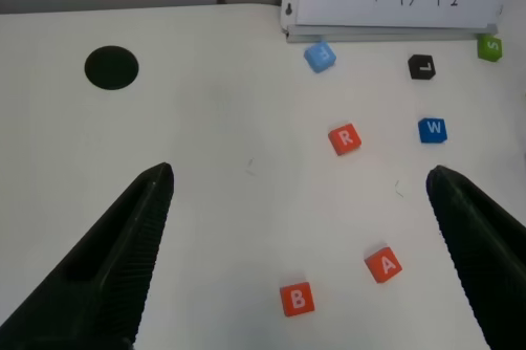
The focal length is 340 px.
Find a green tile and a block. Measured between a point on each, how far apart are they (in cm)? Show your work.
Green tile: at (490, 48), depth ≈ 49.3 cm
Block: at (294, 293), depth ≈ 34.9 cm
Gap across the image ≈ 43.4 cm
Depth gap = 49.3 − 34.9 = 14.4 cm
Distance = √(gap across the image² + depth gap²) = √(43.4² + 14.4²) = 45.7 cm
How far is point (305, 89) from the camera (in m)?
0.431
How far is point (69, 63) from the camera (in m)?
0.381
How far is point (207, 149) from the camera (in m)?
0.386
